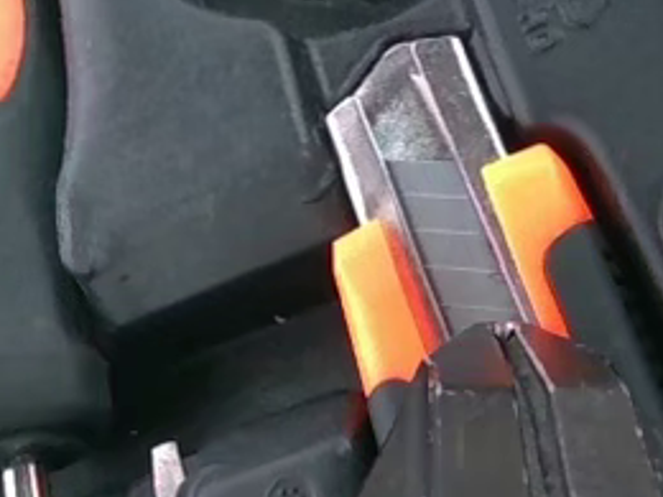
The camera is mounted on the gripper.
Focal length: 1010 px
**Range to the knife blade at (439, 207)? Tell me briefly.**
Seen from the camera, the knife blade at (439, 207) lies at a depth of 0.108 m.

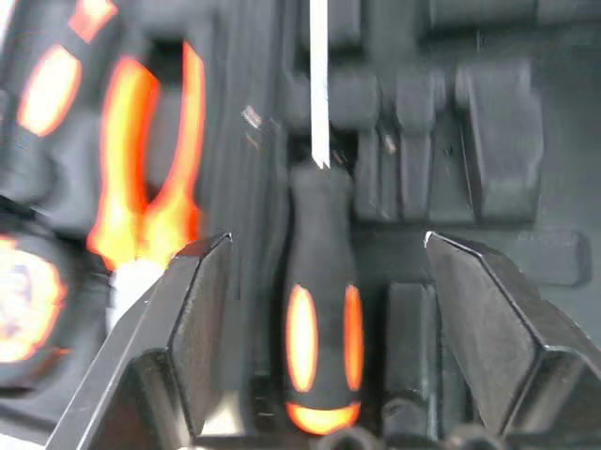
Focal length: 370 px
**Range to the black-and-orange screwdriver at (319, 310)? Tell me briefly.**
Seen from the camera, the black-and-orange screwdriver at (319, 310) lies at a depth of 0.113 m.

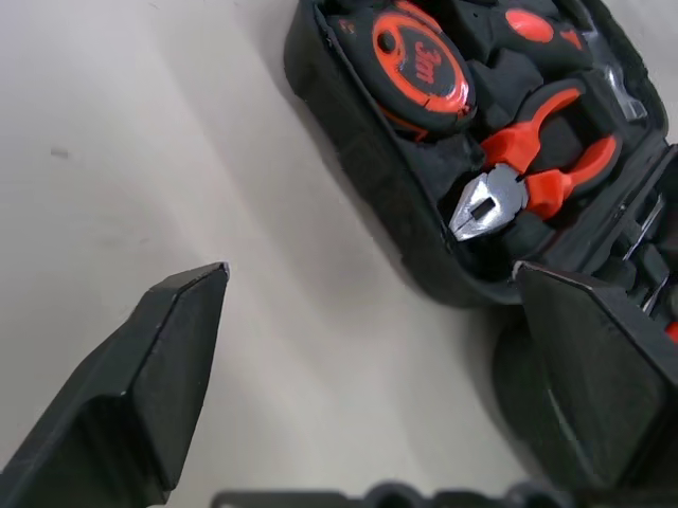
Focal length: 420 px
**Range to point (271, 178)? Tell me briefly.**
Seen from the camera, point (271, 178) lies at a depth of 0.140 m.

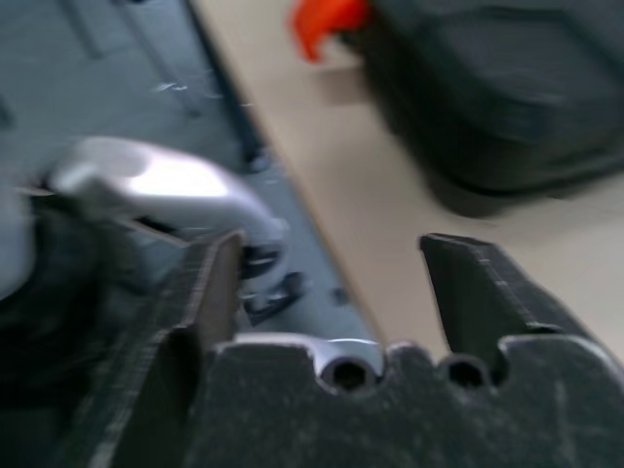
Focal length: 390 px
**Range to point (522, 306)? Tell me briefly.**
Seen from the camera, point (522, 306) lies at a depth of 0.066 m.

